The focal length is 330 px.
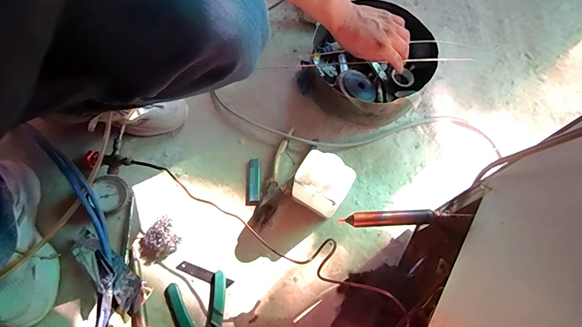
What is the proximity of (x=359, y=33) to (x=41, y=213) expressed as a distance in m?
0.63

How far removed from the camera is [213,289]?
0.54 metres

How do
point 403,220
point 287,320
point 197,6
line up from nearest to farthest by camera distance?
point 197,6 → point 403,220 → point 287,320

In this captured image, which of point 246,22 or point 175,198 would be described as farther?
point 175,198

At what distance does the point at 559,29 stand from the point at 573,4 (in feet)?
0.35

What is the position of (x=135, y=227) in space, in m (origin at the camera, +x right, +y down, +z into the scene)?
(-0.273, 0.113, 0.584)

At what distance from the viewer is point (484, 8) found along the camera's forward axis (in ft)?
2.69

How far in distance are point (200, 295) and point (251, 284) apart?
84 mm

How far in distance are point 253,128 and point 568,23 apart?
826 mm

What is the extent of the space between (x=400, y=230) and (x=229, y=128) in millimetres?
377

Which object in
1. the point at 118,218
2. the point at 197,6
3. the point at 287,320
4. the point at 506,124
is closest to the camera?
the point at 197,6

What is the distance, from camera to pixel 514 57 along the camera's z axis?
76.4 cm

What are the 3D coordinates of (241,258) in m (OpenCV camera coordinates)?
(-0.084, 0.161, 0.563)

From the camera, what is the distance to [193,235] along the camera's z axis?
58.6 cm

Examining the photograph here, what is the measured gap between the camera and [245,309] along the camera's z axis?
0.54m

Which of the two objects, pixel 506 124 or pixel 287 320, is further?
pixel 506 124

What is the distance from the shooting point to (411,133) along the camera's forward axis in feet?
2.22

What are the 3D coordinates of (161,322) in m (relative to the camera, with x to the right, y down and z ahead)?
(-0.208, 0.256, 0.534)

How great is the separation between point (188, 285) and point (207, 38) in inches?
16.23

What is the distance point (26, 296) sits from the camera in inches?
19.35

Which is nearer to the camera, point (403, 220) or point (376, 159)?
point (403, 220)

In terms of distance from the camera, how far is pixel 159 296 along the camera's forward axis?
54.6 centimetres

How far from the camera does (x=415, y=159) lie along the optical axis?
651 mm
